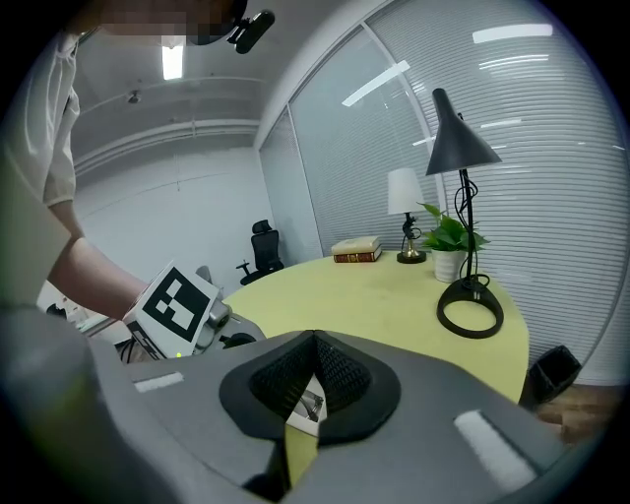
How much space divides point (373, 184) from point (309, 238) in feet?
3.114

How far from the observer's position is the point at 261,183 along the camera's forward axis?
236.3cm

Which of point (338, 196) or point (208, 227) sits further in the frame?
point (208, 227)

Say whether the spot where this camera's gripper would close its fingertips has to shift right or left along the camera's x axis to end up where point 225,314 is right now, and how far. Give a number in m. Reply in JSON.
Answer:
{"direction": "left", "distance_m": 0.092}

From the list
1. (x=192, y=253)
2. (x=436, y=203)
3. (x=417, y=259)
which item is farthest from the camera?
(x=192, y=253)

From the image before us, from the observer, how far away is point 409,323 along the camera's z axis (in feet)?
0.848

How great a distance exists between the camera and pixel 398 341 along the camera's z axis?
8.90 inches

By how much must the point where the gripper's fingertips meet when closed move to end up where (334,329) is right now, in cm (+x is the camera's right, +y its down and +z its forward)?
(4.8, 11.5, 19.7)

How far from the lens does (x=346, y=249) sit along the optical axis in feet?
2.401

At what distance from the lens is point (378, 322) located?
291 millimetres

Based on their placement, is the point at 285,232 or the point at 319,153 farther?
the point at 285,232

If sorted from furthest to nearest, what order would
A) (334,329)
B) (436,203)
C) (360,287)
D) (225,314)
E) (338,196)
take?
(338,196) > (436,203) > (360,287) > (334,329) > (225,314)

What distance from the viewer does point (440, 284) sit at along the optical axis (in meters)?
0.344

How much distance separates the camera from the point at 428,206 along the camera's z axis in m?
0.382

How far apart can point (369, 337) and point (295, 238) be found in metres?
1.767

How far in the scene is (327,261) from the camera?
34.25 inches

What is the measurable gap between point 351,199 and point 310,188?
0.532 meters

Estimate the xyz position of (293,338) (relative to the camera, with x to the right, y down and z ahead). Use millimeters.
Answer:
(-16, 62, 98)

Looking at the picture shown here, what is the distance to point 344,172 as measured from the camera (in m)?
1.040

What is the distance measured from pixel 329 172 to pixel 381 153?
48.5 cm

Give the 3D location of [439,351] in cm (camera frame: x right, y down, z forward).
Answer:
(20.0, 16.0, 17.1)

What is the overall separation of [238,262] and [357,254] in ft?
6.940

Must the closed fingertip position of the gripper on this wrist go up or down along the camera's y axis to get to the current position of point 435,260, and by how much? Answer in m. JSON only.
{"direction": "up", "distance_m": 0.031}

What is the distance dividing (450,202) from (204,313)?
94.6cm

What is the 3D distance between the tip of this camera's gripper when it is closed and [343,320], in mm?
255

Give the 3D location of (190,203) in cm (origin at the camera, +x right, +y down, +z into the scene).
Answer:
(-191.5, -75.8, 181.9)

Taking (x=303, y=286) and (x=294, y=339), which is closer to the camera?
(x=294, y=339)
